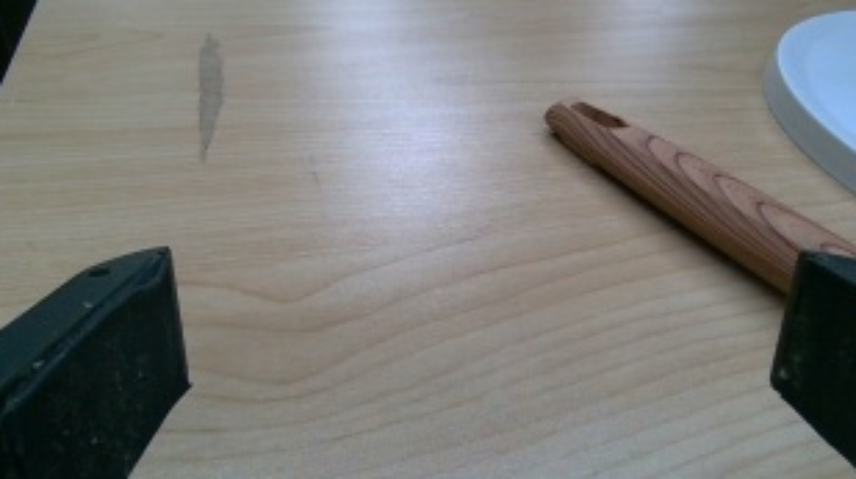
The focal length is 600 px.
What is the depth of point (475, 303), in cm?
16.1
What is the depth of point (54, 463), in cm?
6.2
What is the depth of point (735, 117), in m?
0.242
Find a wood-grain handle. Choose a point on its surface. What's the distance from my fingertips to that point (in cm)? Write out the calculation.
Where the fingertips would meet: at (469, 271), depth ≈ 11.2 cm
Wood-grain handle: at (735, 217), depth ≈ 17.3 cm
Ahead = object depth − fingertip depth = 17.3 − 11.2 = 6.1 cm
Right of the fingertips ≈ 8.2 cm
Down from the fingertips ≈ -1.4 cm
Straight-line distance = √(ahead² + right² + down²) = √(6.1² + 8.2² + (-1.4)²) = 10.3 cm
